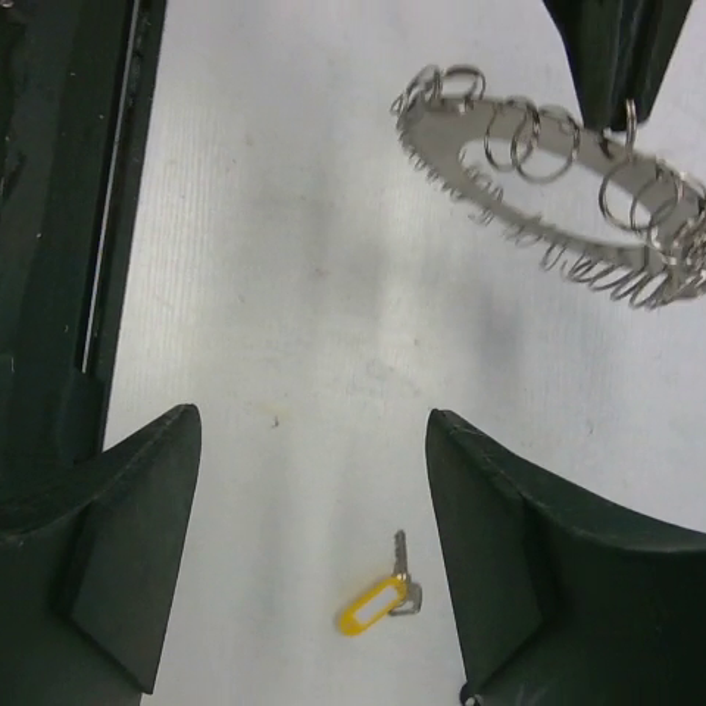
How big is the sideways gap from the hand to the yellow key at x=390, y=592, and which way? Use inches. right: 1.8
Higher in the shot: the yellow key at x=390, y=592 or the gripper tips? The gripper tips
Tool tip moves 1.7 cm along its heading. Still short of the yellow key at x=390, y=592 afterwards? Yes
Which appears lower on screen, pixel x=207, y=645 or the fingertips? Pixel x=207, y=645
